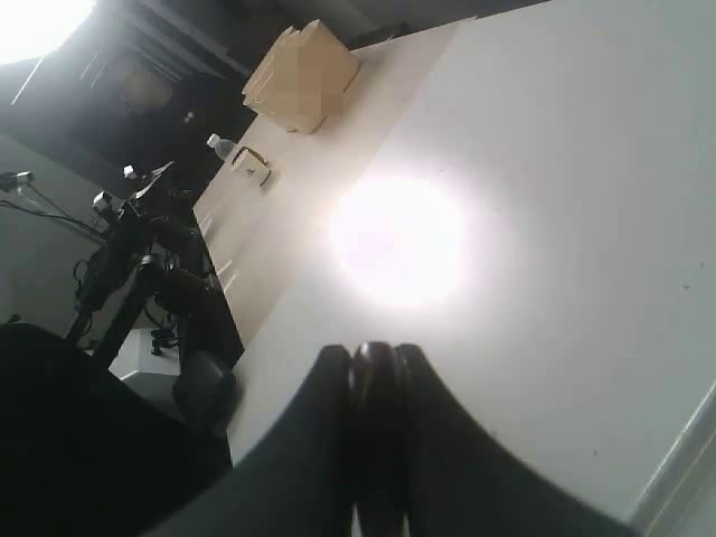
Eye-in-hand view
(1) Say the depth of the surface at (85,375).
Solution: 1051 mm.
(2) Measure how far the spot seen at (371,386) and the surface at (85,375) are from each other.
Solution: 1105 mm.
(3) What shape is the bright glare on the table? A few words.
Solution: Roughly round
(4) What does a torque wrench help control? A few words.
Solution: How tightly a bolt is turned
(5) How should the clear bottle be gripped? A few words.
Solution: Gently, around its body
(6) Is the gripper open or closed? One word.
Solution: Closed
